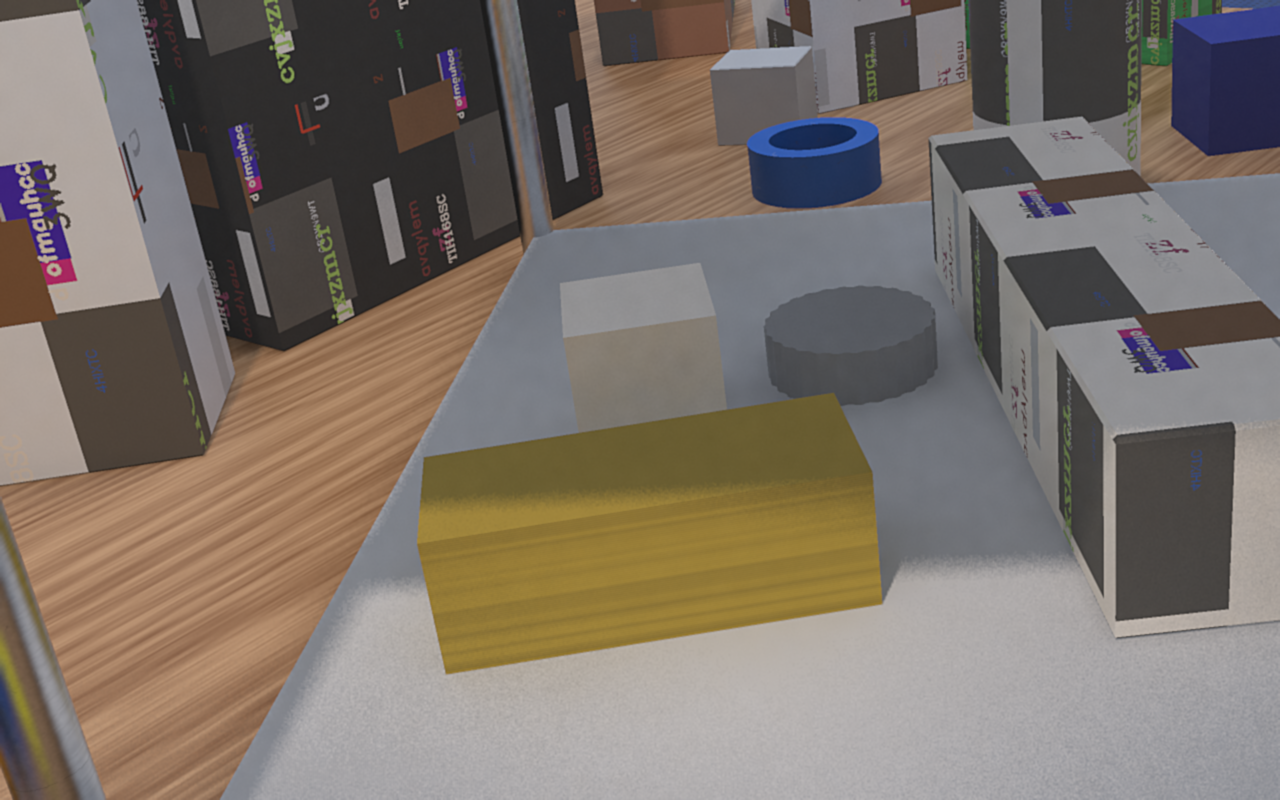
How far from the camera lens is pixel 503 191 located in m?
0.553

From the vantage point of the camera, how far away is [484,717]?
27.9 cm

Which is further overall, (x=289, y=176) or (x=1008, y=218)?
(x=289, y=176)

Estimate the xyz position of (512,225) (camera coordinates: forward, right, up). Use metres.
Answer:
(0.560, -0.046, 0.063)

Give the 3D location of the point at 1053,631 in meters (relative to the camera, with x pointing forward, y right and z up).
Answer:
(0.280, 0.074, -0.042)

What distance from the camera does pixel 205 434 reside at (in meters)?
0.435

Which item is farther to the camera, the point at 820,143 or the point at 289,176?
the point at 820,143

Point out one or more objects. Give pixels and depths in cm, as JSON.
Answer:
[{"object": "block", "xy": [761, 91], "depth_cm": 61.9}]

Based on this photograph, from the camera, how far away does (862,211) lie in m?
0.494

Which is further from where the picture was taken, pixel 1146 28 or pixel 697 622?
pixel 1146 28

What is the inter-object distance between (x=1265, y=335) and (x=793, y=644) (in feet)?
0.340

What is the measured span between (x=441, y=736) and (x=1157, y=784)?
12.0 centimetres

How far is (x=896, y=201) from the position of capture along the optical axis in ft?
1.794

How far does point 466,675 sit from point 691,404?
9.1 centimetres

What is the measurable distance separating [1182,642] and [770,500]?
0.076 meters

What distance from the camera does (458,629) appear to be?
0.288 metres

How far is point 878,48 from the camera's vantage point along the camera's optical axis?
0.655 metres

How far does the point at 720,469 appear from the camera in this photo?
29.1cm
